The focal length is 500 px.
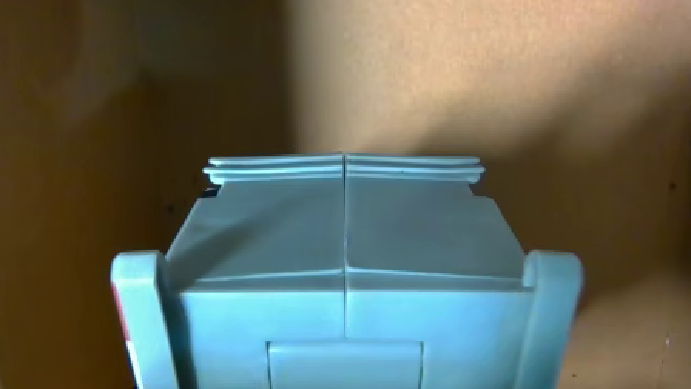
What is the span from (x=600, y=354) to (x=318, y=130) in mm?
136

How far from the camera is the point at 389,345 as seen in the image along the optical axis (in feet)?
0.206

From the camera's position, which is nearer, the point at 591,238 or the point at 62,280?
the point at 62,280

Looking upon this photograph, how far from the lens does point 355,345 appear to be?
63 mm

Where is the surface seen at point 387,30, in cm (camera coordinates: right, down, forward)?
(1.3, -5.1, 15.6)

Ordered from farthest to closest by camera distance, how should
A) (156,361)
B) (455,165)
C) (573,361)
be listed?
1. (573,361)
2. (455,165)
3. (156,361)

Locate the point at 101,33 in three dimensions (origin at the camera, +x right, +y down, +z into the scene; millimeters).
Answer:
(-63, -42, 129)

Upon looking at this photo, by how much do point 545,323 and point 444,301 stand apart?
12mm

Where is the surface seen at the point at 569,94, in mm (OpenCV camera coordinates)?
(73, -32, 163)

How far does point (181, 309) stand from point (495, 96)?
0.131 metres

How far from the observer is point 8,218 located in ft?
0.288

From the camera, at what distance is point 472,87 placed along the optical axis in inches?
6.35

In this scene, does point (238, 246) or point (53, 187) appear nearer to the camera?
point (238, 246)

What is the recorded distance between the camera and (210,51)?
15.5cm

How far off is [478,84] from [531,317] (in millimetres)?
114

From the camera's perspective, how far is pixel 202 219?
78 millimetres

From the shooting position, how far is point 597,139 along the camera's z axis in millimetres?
167

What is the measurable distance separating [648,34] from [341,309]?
151mm

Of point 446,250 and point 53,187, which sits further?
point 53,187

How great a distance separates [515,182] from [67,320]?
13.8cm

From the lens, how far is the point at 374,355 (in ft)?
0.208

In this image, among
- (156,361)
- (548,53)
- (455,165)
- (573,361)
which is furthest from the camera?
(573,361)

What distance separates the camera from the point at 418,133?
165 millimetres
